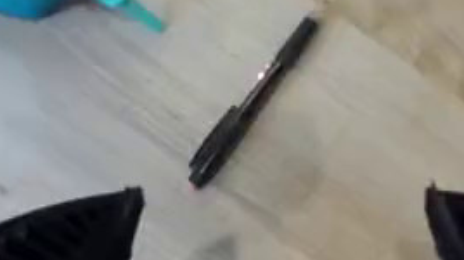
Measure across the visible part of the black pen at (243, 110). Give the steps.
True size ≈ 13.0 cm
Edges: (191, 182), (314, 14)
Size in pixels = √((314 − 191)² + (182 − 14)²) = 208 px
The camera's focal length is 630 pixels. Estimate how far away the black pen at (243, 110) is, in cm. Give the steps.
Depth = focal length × true size ÷ size in pixels = 630 × 13.0 ÷ 208 = 39.4 cm
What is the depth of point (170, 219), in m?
0.38
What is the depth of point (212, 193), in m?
0.39
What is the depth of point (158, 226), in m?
0.38
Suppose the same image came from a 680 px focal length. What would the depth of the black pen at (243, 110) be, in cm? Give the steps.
Depth = focal length × true size ÷ size in pixels = 680 × 13.0 ÷ 208 = 42.5 cm
